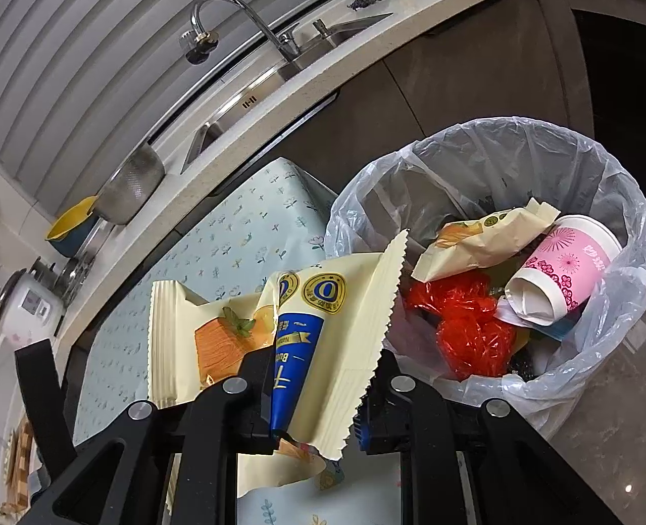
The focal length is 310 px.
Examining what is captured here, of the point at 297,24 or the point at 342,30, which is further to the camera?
the point at 297,24

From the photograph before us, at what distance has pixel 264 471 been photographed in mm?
121

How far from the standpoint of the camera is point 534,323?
19.3cm

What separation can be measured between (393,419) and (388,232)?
23.1 centimetres

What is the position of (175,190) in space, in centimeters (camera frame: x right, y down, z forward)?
(-28.1, -13.4, 53.8)

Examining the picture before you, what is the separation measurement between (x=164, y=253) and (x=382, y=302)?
59.0cm

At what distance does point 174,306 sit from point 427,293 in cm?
24.9

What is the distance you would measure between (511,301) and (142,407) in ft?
0.808

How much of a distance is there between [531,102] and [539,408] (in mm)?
802

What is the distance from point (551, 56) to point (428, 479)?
949 millimetres

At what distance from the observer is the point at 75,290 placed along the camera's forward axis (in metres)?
0.769

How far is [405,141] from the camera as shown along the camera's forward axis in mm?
587

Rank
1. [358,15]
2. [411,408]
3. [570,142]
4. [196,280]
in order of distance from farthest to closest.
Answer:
[358,15], [196,280], [570,142], [411,408]

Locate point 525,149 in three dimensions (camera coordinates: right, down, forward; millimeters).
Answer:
(193, -105, 239)

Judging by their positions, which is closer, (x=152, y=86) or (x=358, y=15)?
(x=358, y=15)

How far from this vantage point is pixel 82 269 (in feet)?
2.597

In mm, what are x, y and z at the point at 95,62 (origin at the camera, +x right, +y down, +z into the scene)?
(-790, -682, 700)

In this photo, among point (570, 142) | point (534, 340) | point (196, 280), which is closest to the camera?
point (570, 142)

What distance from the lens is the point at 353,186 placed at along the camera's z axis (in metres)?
0.265

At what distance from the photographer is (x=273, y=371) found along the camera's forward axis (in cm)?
8.6

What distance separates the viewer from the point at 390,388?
0.079m

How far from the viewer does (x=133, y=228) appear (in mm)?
623
